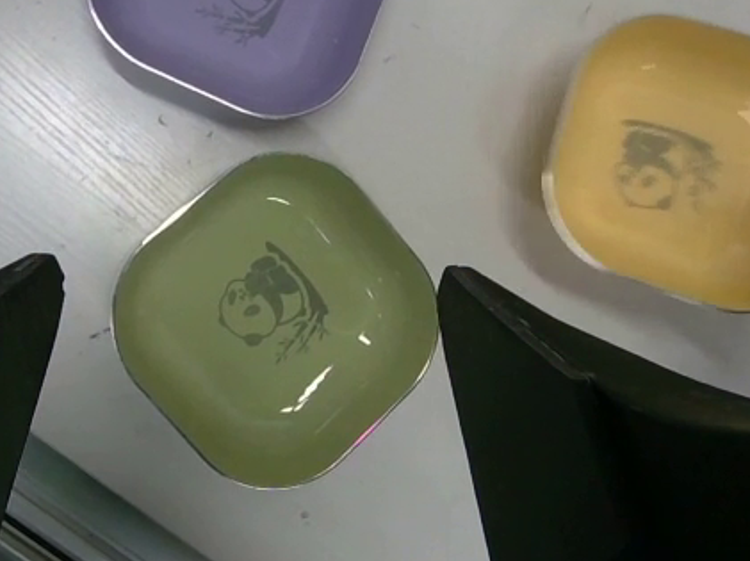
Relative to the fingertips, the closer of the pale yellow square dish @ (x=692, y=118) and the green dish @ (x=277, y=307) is the green dish.
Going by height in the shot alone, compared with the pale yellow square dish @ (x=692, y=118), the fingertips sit lower.
